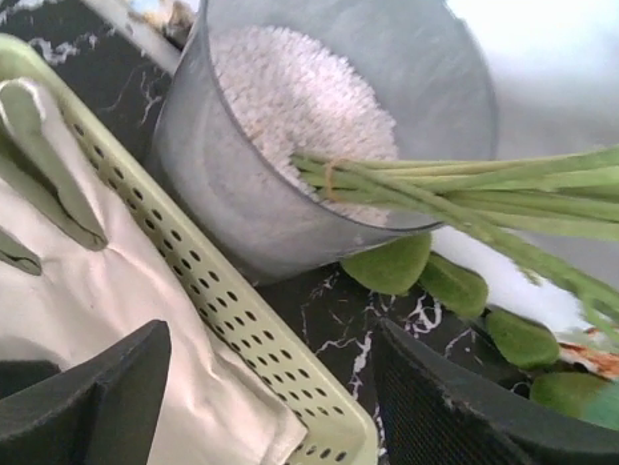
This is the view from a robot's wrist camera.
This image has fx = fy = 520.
Query: Which is the more faraway one, the surface at x=312, y=271 or the surface at x=463, y=68?
Result: the surface at x=312, y=271
Query: distance the surface at x=324, y=455 and the surface at x=286, y=273
Result: 113 mm
Query: Who's farther from the camera here, the surface at x=60, y=113 or the surface at x=286, y=273?
Result: the surface at x=286, y=273
Query: What depth does the camera see the surface at x=324, y=455 at?
Result: 301 mm
Query: Give me the depth of the surface at x=3, y=103.
Result: 227 mm
Query: From the camera, how far is the surface at x=232, y=61?
Result: 299 mm
Query: Say how far the surface at x=312, y=271 is from the surface at x=463, y=68.
Result: 174 mm
